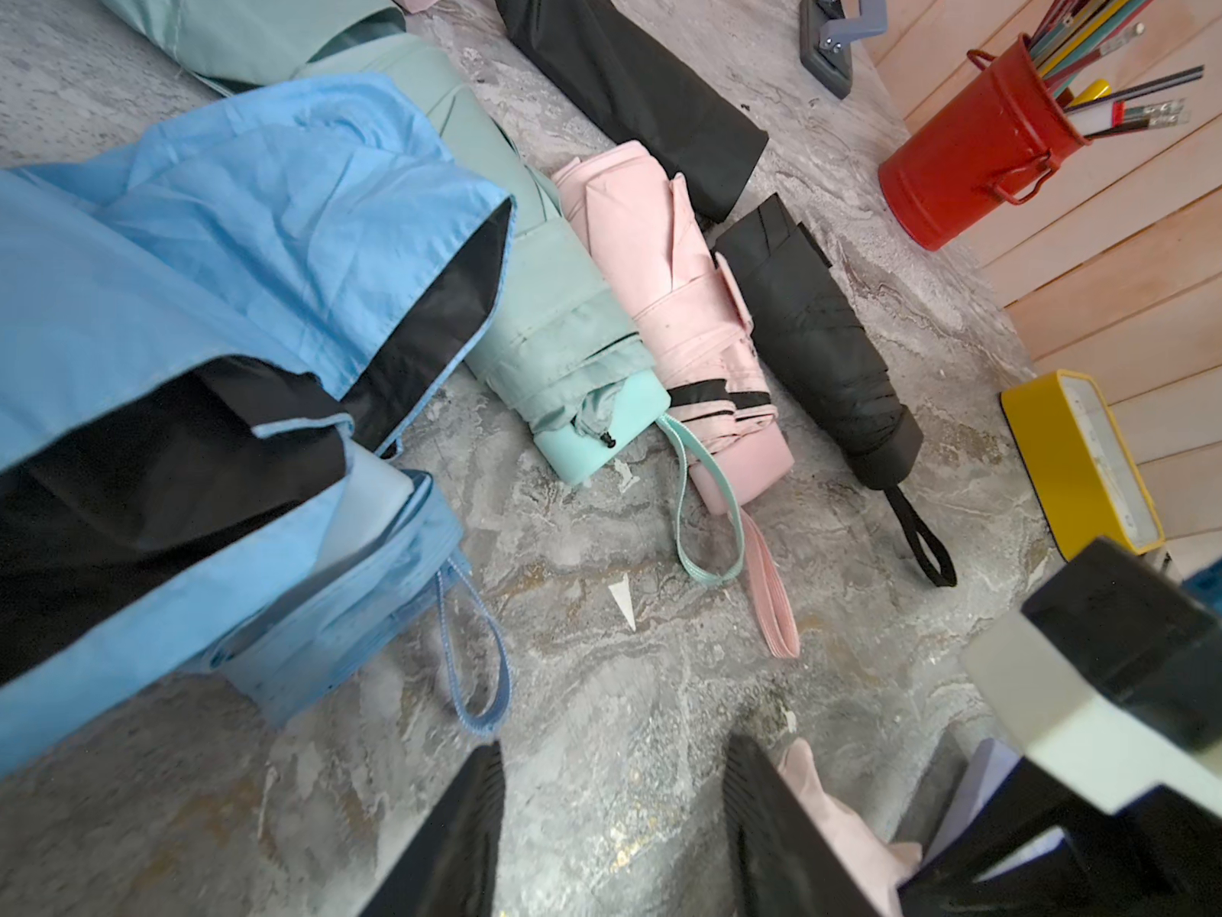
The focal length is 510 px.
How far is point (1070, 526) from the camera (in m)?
0.40
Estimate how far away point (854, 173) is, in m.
0.43
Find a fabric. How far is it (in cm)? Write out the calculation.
Pixel: (640, 93)
Opposite edges: (597, 125), (663, 47)
Size in pixels = sqrt((663 - 597)**2 + (125 - 47)**2) = 102 px
Actual size ~ 5.5 cm
Depth = focal length * actual size / size in pixels = 510 * 5.5 / 102 = 27.5 cm
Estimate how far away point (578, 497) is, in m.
0.20
